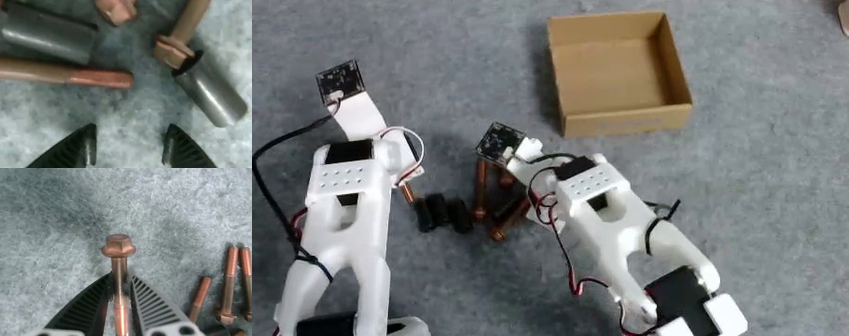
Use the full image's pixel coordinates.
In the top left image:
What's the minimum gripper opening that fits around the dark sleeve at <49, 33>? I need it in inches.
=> I'd put it at 0.7 in.
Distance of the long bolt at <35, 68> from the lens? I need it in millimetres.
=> 110 mm from the camera.
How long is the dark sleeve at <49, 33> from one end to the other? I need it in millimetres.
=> My estimate is 36 mm.
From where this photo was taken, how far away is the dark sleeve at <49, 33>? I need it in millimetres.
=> Approximately 103 mm.
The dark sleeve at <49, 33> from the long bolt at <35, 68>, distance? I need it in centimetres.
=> My estimate is 1.8 cm.
